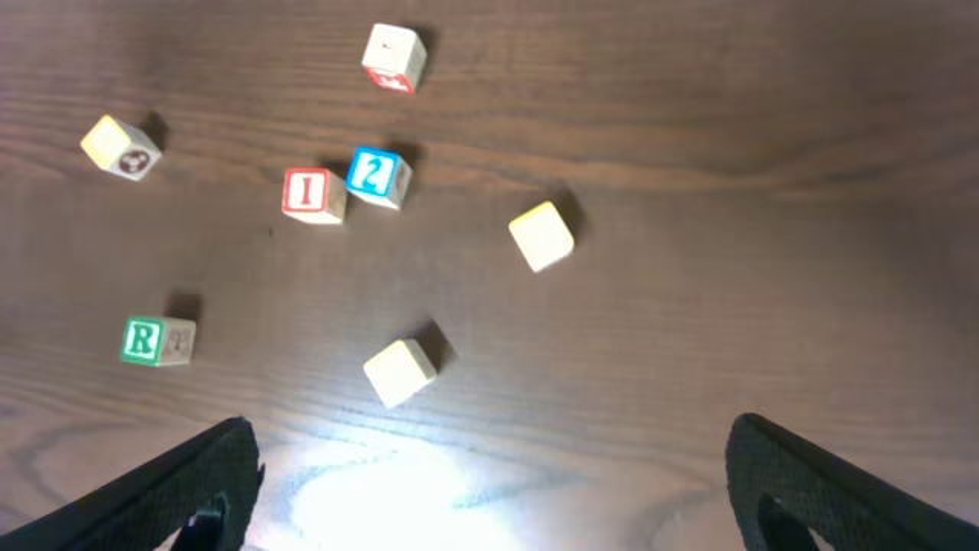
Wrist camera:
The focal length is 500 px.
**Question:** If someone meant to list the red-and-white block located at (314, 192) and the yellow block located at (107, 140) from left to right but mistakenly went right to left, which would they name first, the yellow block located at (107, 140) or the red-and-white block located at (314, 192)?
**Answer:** the red-and-white block

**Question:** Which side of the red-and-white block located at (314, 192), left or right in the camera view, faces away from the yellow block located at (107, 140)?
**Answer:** right

